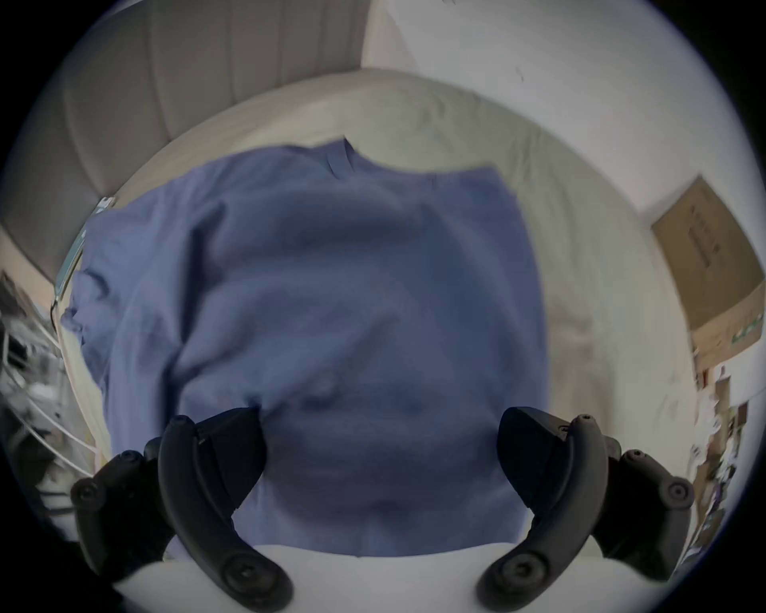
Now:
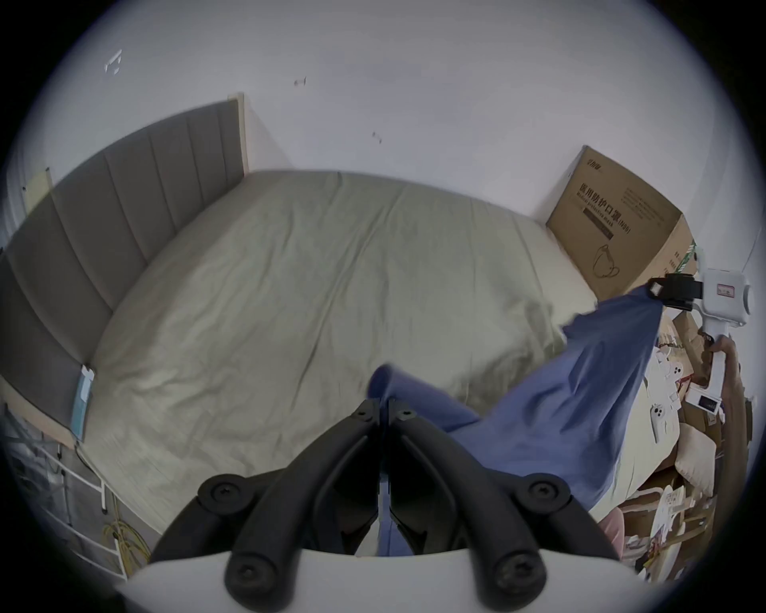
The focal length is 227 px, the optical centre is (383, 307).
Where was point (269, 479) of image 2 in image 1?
on the gripper
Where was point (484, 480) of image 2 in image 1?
on the gripper
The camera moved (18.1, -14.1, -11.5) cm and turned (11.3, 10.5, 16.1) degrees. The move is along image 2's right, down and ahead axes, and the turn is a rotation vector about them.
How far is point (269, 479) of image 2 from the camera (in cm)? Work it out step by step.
In image 1: it moves with the camera, so can't triangulate
Estimated depth: about 5.4 cm
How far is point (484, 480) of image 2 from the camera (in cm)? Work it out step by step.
In image 1: it moves with the camera, so can't triangulate
Estimated depth: about 4.8 cm
